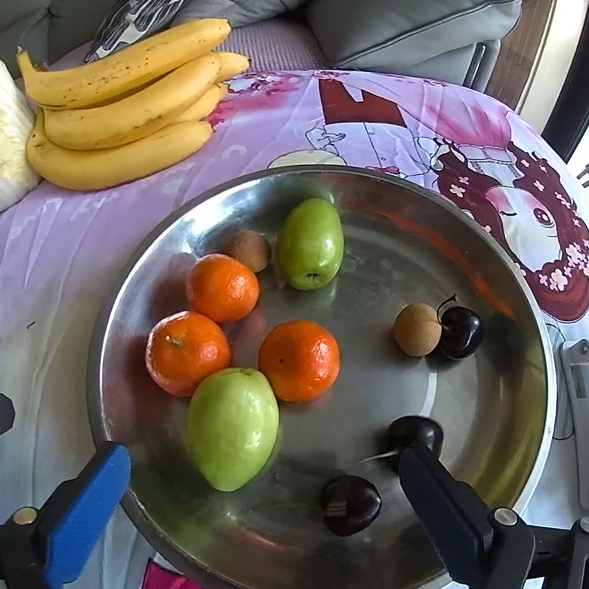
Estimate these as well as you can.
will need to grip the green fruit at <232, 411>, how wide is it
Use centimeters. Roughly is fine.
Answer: That'd be about 4 centimeters.
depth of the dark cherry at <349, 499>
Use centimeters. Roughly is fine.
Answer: The dark cherry at <349, 499> sits about 13 centimeters away.
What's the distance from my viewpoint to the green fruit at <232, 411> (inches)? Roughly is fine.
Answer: 5 inches or so.
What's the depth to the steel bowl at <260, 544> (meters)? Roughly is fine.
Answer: Looks like 0.13 meters.
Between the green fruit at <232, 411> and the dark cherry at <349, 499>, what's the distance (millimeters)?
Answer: Approximately 61 millimeters.
